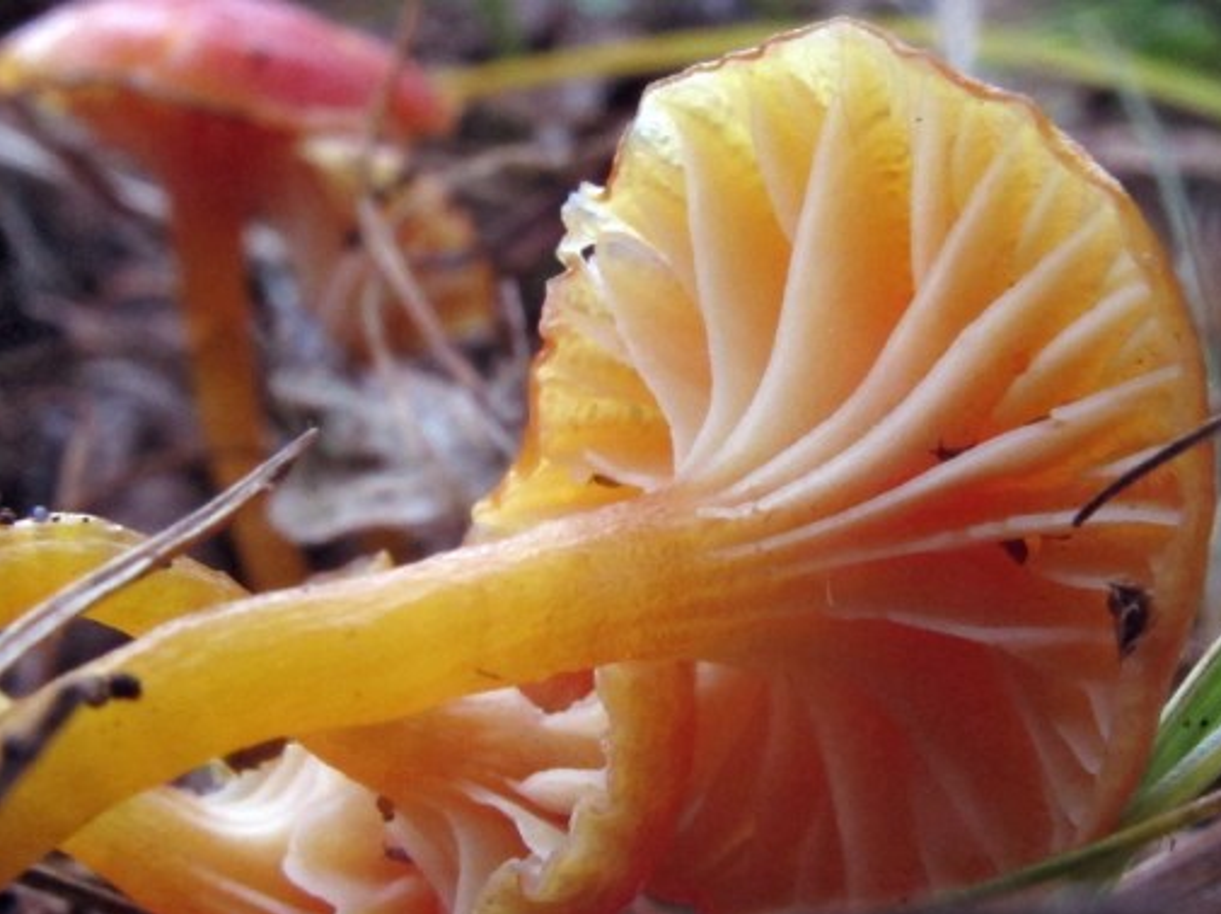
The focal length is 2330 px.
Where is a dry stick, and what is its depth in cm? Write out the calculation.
Pixel: (424, 315)
Edges: (356, 204), (511, 455)
Span in the image = √((511 - 356)² + (455 - 204)²) = 295 px
Real span ≈ 1.4 cm
Depth = focal length × real span / span in the image = 2330 × 1.4 / 295 = 11.1 cm
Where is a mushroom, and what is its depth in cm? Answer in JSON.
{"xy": [770, 506], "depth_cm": 6.0}
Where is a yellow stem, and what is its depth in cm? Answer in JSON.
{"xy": [325, 673], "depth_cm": 5.7}
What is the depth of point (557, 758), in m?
0.06
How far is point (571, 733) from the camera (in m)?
0.06
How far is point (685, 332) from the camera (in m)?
0.07
